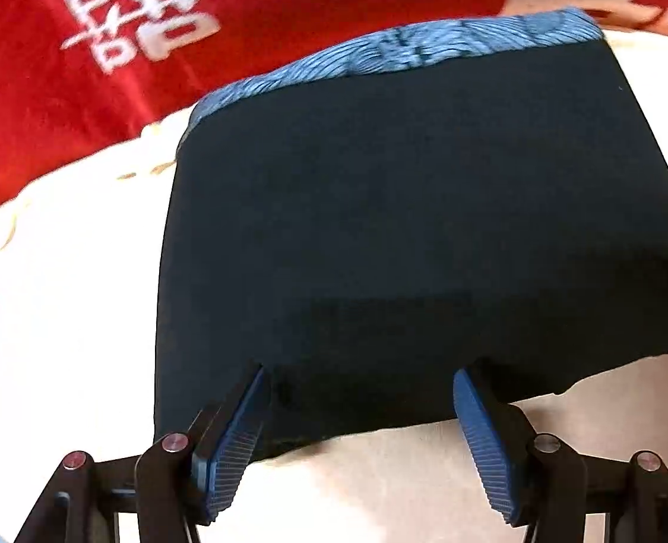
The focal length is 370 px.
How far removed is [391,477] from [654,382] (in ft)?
0.556

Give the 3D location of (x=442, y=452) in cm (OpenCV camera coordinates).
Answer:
(5.6, 9.7, 17.3)

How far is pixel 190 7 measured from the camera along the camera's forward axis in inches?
8.13

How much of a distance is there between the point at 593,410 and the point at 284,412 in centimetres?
17.0

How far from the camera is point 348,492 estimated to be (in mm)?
179

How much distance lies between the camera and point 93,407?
242 millimetres

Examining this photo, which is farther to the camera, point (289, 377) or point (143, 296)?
point (143, 296)

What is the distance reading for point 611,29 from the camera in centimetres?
20.6

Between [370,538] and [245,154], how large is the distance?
8.47 inches

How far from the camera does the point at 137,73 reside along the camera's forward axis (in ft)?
0.840

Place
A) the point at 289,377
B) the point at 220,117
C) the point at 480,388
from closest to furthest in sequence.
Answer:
the point at 480,388, the point at 289,377, the point at 220,117

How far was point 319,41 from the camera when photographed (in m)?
0.254

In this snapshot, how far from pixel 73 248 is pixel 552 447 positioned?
0.388 meters

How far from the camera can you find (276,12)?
222mm

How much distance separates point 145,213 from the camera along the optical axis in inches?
11.03

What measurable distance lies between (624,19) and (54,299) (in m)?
0.606

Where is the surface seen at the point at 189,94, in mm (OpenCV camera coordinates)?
(-135, -160, 289)

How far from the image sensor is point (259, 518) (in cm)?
19.1

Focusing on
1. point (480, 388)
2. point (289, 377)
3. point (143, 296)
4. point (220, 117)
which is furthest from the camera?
point (143, 296)

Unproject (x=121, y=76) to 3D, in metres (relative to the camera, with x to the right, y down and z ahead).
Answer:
(-0.195, -0.173, 0.256)

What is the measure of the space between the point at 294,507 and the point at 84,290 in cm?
24.9

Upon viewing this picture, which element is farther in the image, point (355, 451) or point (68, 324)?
point (68, 324)
